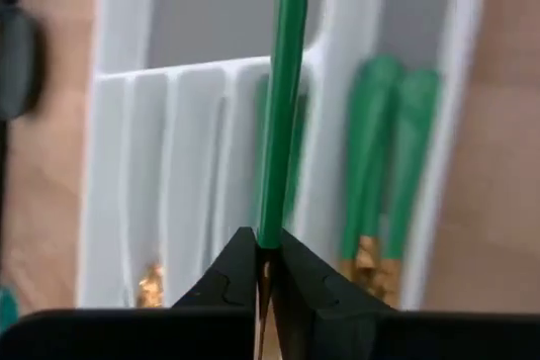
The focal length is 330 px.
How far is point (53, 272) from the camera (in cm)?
50.7
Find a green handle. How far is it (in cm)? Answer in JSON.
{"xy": [421, 84], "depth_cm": 16.2}
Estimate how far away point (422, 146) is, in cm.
16.2
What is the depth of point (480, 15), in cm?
15.4
